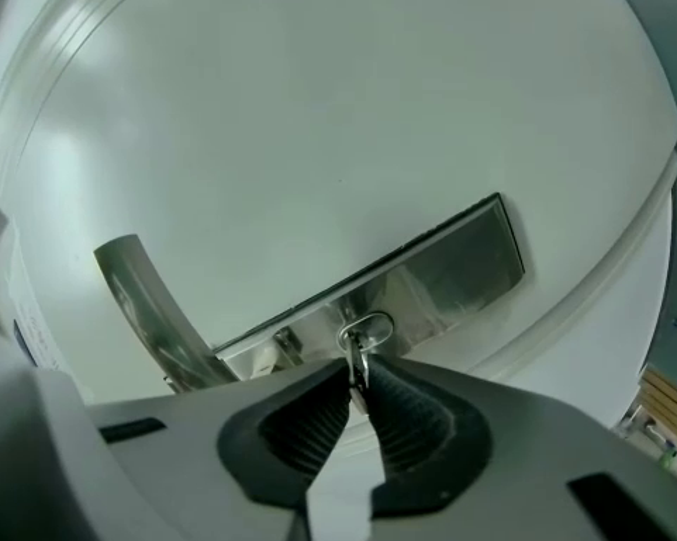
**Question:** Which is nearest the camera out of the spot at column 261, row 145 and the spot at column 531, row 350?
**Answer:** Closer: the spot at column 261, row 145

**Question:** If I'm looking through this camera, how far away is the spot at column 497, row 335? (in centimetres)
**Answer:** It's roughly 16.4 centimeters from the lens.

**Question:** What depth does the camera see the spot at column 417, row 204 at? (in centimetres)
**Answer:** About 13.7 centimeters.

